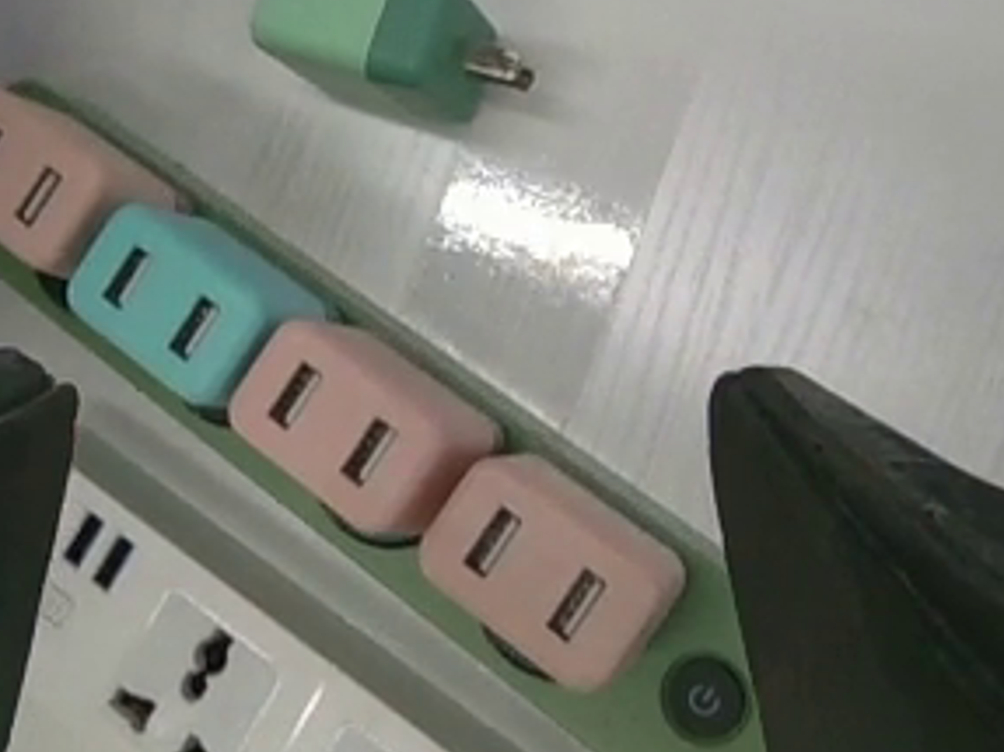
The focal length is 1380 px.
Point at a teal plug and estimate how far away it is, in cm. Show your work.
Pixel: (383, 33)
Opposite edges: (255, 4), (533, 73)
Apparent size = √((533 - 255)² + (73 - 4)²) = 286 px
Actual size ≈ 6.6 cm
Distance = focal length × actual size / apparent size = 1380 × 6.6 / 286 = 31.8 cm
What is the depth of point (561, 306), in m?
0.321
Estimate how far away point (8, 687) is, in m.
0.130
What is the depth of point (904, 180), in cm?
30.3
